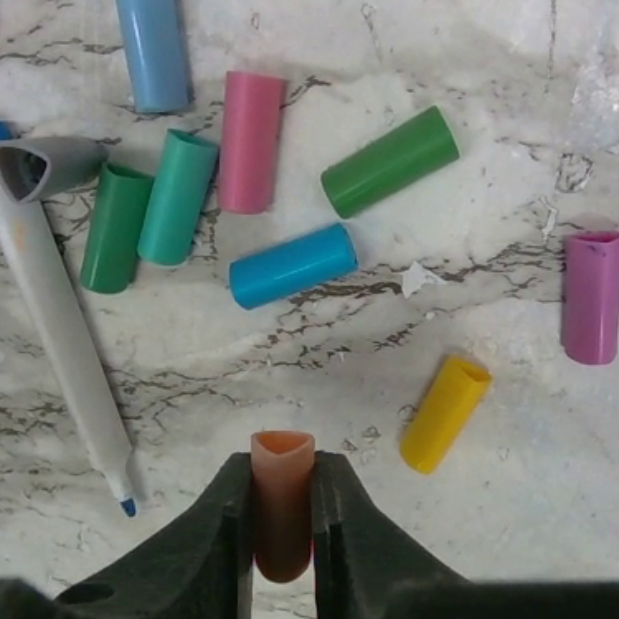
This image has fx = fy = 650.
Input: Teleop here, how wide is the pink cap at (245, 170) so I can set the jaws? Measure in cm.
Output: 1.2 centimetres.
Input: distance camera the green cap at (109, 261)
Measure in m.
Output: 0.159 metres.
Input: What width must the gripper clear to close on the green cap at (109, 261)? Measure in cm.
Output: 1.1 centimetres.
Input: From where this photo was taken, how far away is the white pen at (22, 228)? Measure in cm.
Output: 16.0 centimetres.
